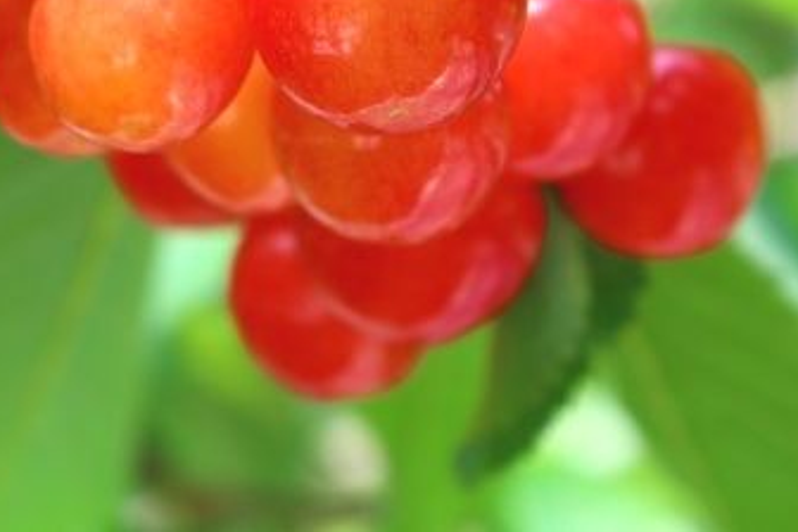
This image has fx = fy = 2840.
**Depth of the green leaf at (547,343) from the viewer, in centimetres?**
approximately 25.6 cm

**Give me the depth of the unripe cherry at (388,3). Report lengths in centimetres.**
approximately 20.6 cm

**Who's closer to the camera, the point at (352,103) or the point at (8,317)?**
the point at (352,103)

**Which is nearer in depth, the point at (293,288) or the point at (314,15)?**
the point at (314,15)

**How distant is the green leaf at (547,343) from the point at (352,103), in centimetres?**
approximately 5.7 cm

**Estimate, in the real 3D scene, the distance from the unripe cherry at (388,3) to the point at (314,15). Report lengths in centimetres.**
approximately 0.5 cm

